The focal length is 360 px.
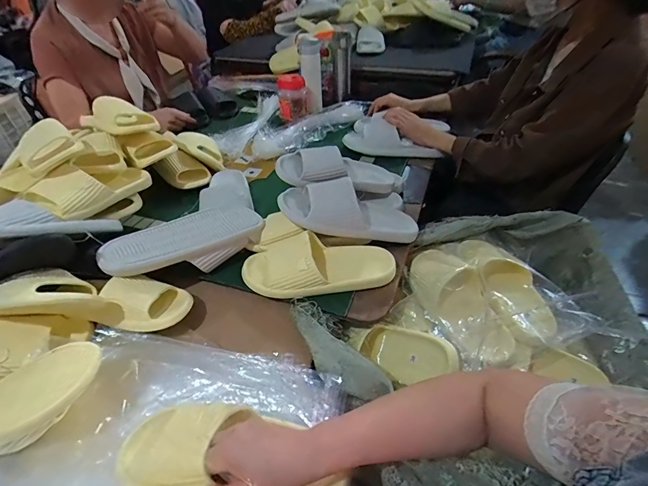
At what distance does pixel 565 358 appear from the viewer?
59.2cm

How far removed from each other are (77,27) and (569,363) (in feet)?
5.004

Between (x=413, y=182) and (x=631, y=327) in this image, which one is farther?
(x=413, y=182)

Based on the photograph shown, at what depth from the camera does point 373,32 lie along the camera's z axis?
1.436 m

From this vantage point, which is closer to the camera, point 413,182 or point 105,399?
point 105,399

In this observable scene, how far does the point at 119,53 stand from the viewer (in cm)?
116.7

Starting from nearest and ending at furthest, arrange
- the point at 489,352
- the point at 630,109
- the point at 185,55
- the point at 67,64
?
the point at 489,352, the point at 630,109, the point at 67,64, the point at 185,55

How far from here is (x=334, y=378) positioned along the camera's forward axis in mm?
503

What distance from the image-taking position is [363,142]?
3.254ft

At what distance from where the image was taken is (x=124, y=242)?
60.1 centimetres

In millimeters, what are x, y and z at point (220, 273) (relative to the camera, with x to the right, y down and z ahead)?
(-197, 58, 681)

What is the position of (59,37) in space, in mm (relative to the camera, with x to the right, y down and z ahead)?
(-771, -601, 1042)

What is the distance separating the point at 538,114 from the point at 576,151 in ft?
0.460

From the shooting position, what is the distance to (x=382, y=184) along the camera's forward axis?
31.36 inches

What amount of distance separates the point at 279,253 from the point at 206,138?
485mm

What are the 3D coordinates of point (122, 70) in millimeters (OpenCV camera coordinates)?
(-673, -576, 1192)

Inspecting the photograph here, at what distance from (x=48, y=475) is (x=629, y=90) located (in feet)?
3.344

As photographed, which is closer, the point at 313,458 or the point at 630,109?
the point at 313,458

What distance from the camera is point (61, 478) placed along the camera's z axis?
410 mm

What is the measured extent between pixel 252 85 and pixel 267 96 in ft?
0.638

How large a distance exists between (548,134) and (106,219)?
0.915 meters

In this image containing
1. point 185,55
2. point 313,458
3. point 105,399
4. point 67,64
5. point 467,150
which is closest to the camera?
point 313,458

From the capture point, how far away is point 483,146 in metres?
0.846
